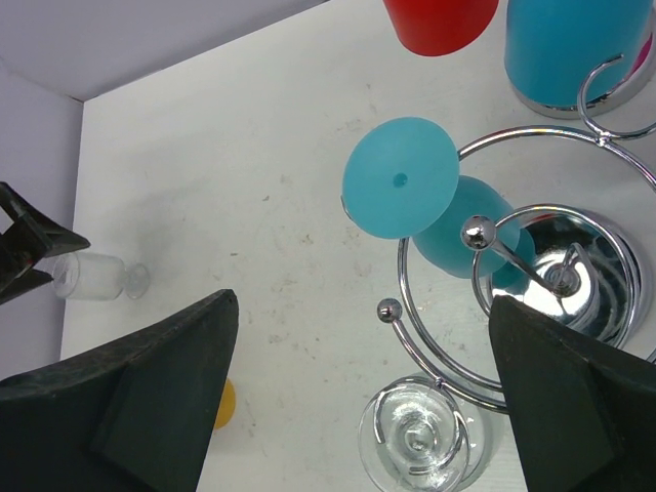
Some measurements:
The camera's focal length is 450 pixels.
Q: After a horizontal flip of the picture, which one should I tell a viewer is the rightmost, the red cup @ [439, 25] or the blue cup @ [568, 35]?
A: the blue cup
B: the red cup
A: B: the red cup
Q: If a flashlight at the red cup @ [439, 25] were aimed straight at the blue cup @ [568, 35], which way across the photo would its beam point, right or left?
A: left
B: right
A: B: right
